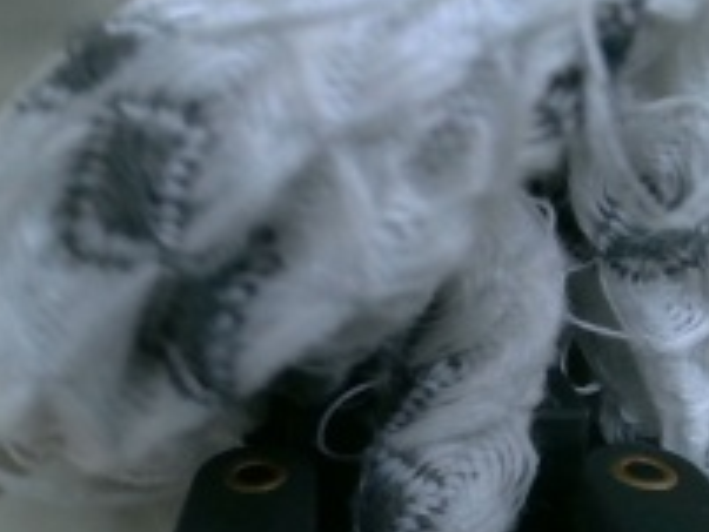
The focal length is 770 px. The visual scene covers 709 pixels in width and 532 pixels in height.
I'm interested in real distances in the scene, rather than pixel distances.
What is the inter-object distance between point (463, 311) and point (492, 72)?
0.073ft

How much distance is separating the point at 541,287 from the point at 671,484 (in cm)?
2.2

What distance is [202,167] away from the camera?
0.064 m

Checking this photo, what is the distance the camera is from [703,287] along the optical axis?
3.08 inches

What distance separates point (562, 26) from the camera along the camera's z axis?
68mm

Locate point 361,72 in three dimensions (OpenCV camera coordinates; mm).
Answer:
(1, -16, 65)

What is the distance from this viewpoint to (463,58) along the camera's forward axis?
0.066 m

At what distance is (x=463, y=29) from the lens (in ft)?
0.218

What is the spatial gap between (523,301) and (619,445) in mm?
17

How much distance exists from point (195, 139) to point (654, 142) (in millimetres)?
42

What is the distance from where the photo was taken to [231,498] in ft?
0.224

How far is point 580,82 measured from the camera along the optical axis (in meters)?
0.069

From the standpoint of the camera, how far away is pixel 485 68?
2.61 inches

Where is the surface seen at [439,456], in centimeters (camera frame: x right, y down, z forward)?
(0.8, 1.8, 7.2)

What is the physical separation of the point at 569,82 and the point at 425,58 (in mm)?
14

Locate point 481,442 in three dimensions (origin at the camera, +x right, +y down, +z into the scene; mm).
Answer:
(12, 17, 72)

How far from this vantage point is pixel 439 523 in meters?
0.070
